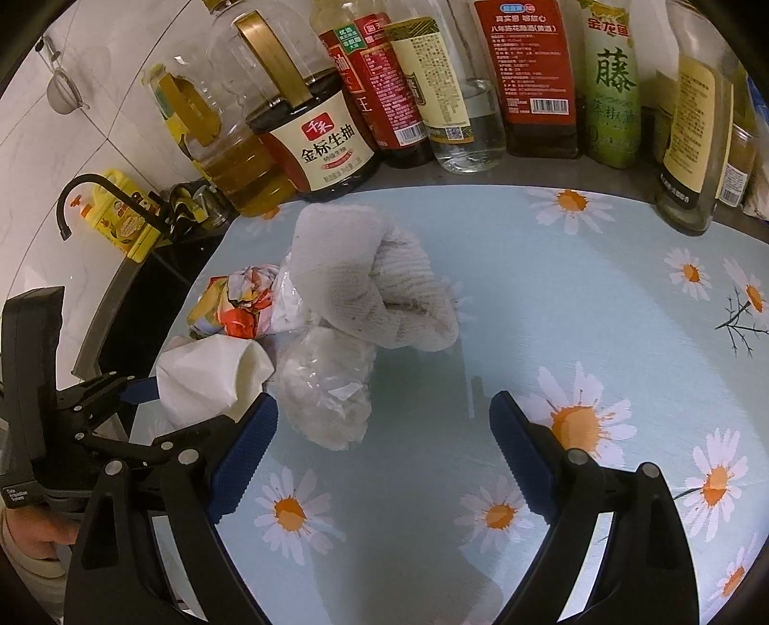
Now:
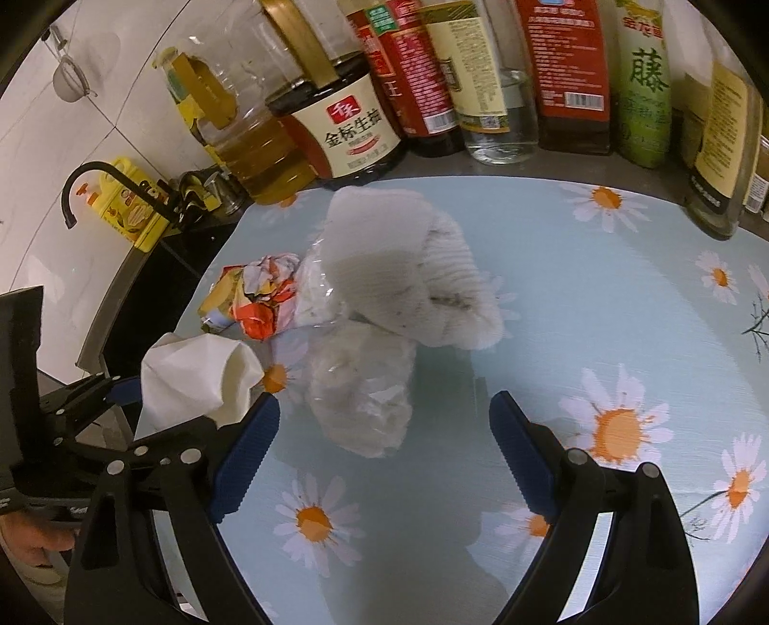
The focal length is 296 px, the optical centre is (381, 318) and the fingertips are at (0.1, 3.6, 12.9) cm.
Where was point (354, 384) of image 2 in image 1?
[317, 382]
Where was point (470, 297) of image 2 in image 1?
[426, 302]
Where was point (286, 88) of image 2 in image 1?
[265, 106]
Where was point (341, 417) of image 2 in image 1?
[307, 413]
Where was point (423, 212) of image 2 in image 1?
[374, 226]
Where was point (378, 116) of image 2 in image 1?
[351, 131]
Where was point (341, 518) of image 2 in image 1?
[313, 508]
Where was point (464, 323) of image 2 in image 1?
[420, 326]
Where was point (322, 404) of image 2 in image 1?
[291, 400]
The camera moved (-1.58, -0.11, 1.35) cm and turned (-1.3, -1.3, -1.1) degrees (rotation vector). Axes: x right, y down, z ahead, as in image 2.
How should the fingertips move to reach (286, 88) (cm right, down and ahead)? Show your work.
In image 1: (265, 106)
Lens distortion: too large to triangulate
Estimated depth ≈ 18.8 cm
Right of the camera ≈ -8.2 cm
Down from the camera ≈ -20.0 cm
From the fingertips = (right, down, depth) − fingertips = (-8.2, -20.0, 18.8) − (0.1, 3.6, 12.9) = (-8.3, -23.6, 5.9) cm
Between the fingers? no
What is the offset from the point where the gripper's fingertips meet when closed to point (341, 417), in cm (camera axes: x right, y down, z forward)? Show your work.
In image 1: (307, 413)
Lens distortion: too large to triangulate
Estimated depth ≈ 11.7 cm
Right of the camera ≈ -1.6 cm
Down from the camera ≈ 4.1 cm
From the fingertips = (right, down, depth) − fingertips = (-1.6, 4.1, 11.7) − (0.1, 3.6, 12.9) = (-1.7, 0.5, -1.2) cm
Between the fingers? yes
